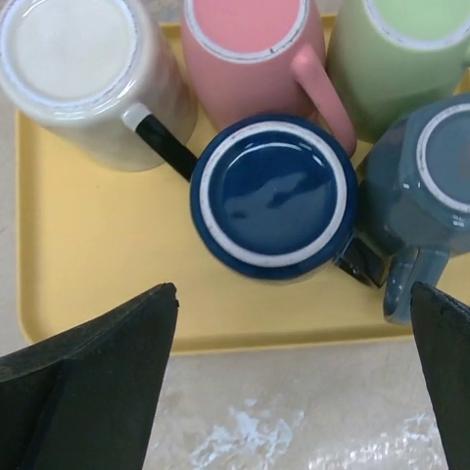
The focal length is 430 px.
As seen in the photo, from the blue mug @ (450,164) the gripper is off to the left.
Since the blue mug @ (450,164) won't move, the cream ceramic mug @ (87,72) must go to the right in the image to meet it.
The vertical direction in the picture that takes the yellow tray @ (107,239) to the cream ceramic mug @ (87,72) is up.
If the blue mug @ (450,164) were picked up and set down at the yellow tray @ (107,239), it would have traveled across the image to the left.
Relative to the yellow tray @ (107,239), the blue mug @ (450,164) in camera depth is closer.
